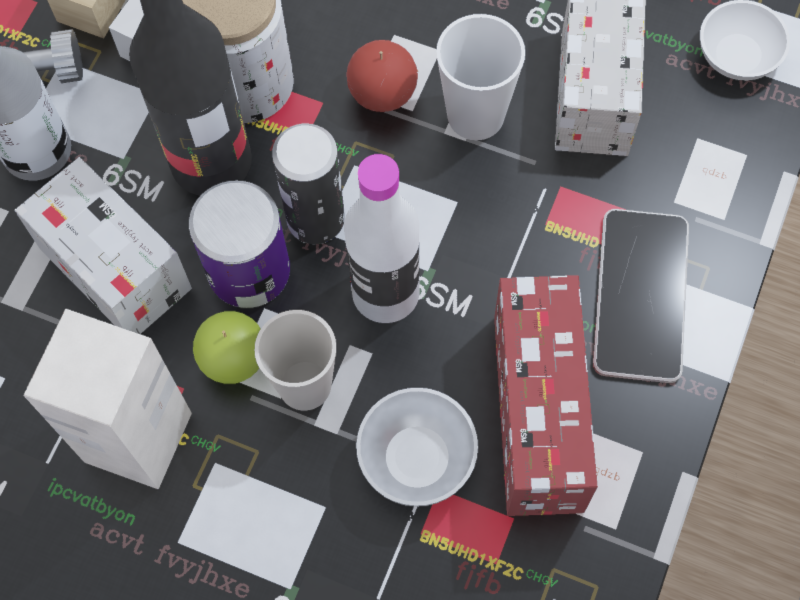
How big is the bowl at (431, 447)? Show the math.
True span ~ 9.9 cm
Endpoints: (357, 447), (477, 447)
Span in pixels = 477 - 357 = 120 px
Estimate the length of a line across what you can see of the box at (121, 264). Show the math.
True span ~ 14.9 cm
Endpoints: (44, 185), (166, 310)
Span in pixels = sqrt((166 - 44)**2 + (310 - 185)**2) = 175 px
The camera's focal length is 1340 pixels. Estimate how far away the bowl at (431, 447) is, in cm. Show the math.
Distance from the camera = focal length * true span / span in pixels = 1340 * 9.9 / 120 = 110.5 cm
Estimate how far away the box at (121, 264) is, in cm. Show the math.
Distance from the camera = focal length * true span / span in pixels = 1340 * 14.9 / 175 = 114.1 cm
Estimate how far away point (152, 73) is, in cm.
104.7
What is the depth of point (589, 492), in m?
1.05
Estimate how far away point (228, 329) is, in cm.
112.0
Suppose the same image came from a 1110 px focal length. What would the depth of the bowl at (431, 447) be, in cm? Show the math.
Distance from the camera = focal length * true span / span in pixels = 1110 * 9.9 / 120 = 91.6 cm
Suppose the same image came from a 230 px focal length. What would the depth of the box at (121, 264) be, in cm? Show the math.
Distance from the camera = focal length * true span / span in pixels = 230 * 14.9 / 175 = 19.6 cm
